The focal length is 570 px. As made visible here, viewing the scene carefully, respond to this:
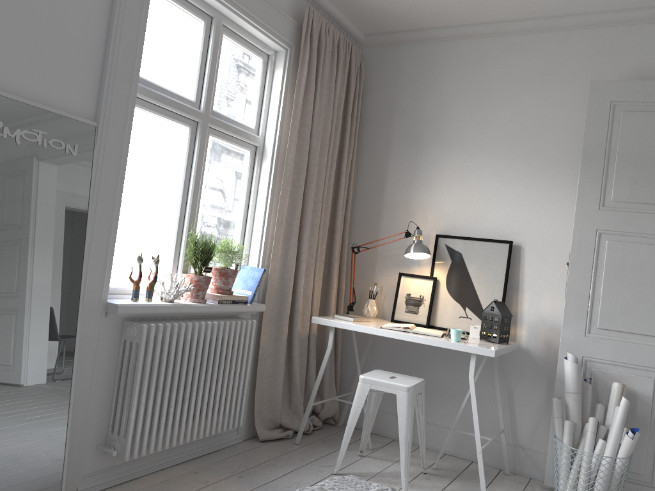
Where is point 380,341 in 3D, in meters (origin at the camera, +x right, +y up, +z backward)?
(0.36, -0.68, -3.92)

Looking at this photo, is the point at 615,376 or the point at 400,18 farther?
the point at 400,18

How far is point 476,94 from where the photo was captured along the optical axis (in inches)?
148

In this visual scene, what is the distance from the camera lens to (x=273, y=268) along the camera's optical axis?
11.0 ft

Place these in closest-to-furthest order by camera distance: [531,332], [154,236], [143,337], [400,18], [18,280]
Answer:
[18,280] < [143,337] < [154,236] < [531,332] < [400,18]

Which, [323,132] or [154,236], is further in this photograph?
[323,132]

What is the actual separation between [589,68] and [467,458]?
2.51 metres

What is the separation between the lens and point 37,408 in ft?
6.88

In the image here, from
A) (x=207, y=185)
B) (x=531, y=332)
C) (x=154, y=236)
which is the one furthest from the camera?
(x=531, y=332)

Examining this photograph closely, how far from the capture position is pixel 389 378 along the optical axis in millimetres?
3079

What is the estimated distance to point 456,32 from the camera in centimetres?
380

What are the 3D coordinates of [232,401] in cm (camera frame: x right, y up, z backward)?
(-52, -86, -308)

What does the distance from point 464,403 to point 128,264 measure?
6.55 feet

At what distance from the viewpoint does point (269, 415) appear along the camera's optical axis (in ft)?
11.4

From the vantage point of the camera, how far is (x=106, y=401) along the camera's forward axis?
249cm

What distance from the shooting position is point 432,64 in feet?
12.9

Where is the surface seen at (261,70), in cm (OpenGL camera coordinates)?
(-40, 103, -339)

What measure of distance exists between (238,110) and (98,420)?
5.92ft

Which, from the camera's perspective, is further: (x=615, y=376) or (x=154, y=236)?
(x=615, y=376)

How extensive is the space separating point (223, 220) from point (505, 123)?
6.22ft

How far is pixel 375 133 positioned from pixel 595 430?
92.3 inches

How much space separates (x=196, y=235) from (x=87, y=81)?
90cm

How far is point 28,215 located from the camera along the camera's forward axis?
2049mm
